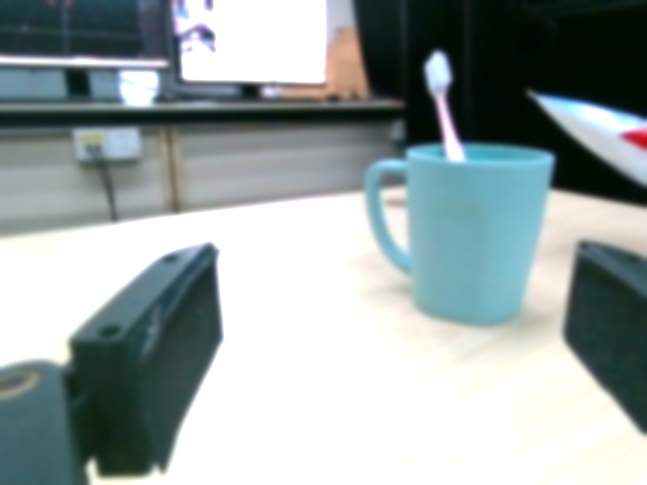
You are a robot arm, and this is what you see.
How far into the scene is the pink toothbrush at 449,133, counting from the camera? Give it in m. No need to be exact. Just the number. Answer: 0.3
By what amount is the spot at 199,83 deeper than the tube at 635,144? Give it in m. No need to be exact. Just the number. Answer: 1.4
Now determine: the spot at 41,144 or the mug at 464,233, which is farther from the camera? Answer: spot at 41,144
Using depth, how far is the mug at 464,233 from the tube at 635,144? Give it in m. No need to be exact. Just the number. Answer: 0.2
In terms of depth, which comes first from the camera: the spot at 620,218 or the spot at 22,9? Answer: spot at 620,218
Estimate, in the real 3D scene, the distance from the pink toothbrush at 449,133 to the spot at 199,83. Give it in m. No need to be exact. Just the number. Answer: 1.6
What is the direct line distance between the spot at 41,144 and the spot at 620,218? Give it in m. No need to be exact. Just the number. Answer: 1.3
